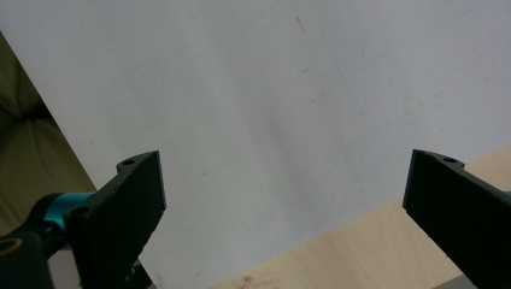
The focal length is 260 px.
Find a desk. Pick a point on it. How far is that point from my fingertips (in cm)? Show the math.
Where the fingertips would meet: at (275, 159), depth: about 11.2 cm
Desk: at (289, 90), depth: about 23.1 cm
Ahead = object depth - fingertip depth = 23.1 - 11.2 = 11.9 cm
Right of the fingertips: about 2.2 cm
Down from the fingertips: about -5.4 cm
Straight-line distance = sqrt(ahead^2 + right^2 + down^2) = sqrt(11.9^2 + 2.2^2 + (-5.4)^2) = 13.3 cm
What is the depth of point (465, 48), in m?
0.224
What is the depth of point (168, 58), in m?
0.230
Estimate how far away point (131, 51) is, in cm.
23.0
